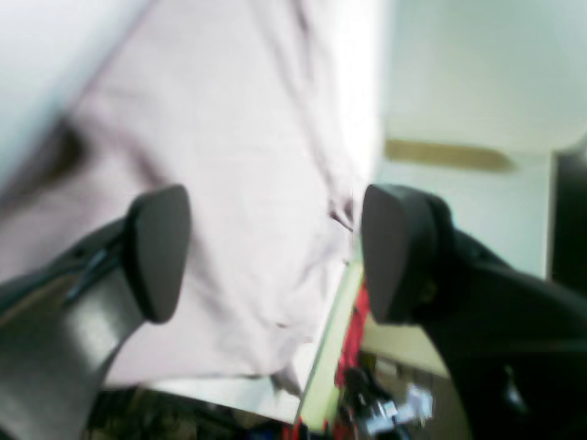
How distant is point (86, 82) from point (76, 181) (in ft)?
0.153

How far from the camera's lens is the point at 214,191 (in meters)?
0.257

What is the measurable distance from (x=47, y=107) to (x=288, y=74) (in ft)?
0.749

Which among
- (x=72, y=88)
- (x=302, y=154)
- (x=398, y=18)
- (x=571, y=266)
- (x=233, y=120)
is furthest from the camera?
(x=571, y=266)

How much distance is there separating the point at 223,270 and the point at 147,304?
0.208 meters

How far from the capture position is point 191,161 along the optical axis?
226 mm

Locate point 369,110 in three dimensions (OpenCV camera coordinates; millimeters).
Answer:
(149, -217, 667)

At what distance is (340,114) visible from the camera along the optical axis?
0.490 meters

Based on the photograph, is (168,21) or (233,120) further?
(233,120)

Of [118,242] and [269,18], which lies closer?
[118,242]

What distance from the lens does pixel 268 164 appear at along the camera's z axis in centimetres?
32.7

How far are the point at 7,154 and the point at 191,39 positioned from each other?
125mm

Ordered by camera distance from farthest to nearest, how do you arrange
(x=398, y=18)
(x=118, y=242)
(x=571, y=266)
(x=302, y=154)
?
(x=571, y=266)
(x=398, y=18)
(x=302, y=154)
(x=118, y=242)

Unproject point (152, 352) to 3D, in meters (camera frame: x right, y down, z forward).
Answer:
(-0.099, 0.093, 0.228)

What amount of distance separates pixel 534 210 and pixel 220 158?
972mm

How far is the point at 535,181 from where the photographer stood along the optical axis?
949 millimetres

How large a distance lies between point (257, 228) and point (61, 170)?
0.199 metres

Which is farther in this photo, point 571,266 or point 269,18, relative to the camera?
point 571,266

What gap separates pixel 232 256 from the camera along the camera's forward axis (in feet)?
0.981

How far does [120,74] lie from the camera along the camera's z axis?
6.53 inches

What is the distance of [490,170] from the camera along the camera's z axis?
0.993 metres

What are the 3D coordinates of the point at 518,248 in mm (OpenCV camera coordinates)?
(591, 75, 894)

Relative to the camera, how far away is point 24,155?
13.5 centimetres
